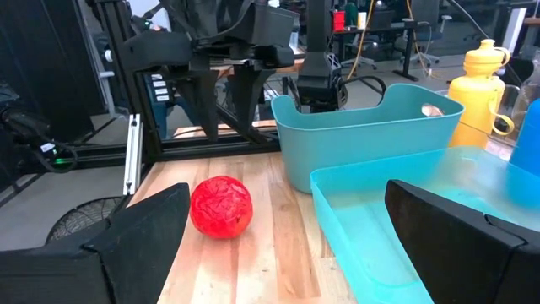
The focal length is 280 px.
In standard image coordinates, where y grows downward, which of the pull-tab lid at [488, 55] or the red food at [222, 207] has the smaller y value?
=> The pull-tab lid
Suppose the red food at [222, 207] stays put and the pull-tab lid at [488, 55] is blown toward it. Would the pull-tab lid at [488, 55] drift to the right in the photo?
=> No
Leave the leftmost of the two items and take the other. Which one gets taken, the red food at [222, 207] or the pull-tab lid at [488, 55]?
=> The pull-tab lid
